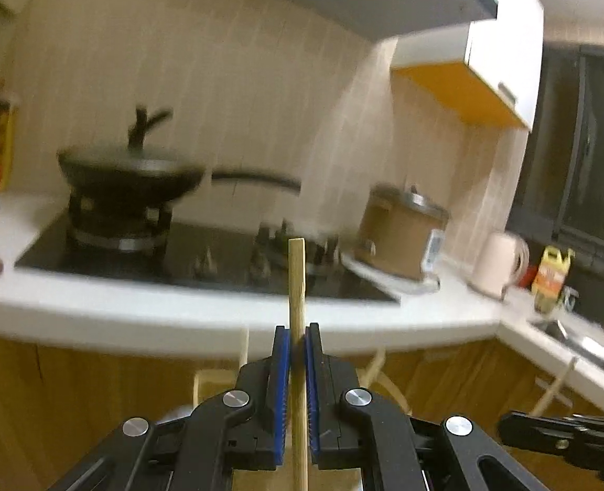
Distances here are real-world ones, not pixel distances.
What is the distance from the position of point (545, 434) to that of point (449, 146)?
55.49 inches

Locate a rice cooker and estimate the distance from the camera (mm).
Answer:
(404, 234), 866 mm

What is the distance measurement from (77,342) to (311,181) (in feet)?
2.857

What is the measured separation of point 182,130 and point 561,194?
162.1 centimetres

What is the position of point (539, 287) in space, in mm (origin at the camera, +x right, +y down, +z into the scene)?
(1052, 174, 1136)

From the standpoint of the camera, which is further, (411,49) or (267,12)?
(411,49)

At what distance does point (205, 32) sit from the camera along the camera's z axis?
745 millimetres

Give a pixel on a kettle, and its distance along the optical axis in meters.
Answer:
(500, 263), 0.984 meters

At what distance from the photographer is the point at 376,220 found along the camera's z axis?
36.01 inches

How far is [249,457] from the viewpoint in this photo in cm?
6.3

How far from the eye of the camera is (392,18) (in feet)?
2.583

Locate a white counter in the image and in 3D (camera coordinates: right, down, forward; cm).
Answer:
[36, 297], at (-31.7, 5.9, 28.6)

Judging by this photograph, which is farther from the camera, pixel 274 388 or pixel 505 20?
pixel 505 20

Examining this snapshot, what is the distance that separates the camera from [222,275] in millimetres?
534

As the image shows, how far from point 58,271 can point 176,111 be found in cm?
60.0

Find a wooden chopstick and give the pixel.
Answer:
[298,276]

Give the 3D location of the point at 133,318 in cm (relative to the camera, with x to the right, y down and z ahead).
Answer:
(-19.8, 8.4, 33.5)

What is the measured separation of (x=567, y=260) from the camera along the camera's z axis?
41.78 inches

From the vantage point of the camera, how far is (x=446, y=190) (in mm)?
1365

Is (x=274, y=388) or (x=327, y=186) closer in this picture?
(x=274, y=388)

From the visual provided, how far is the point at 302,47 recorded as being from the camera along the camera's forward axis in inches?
34.77

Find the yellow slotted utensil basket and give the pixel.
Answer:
(202,381)

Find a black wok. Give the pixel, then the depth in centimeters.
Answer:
(131, 170), 44.9 centimeters
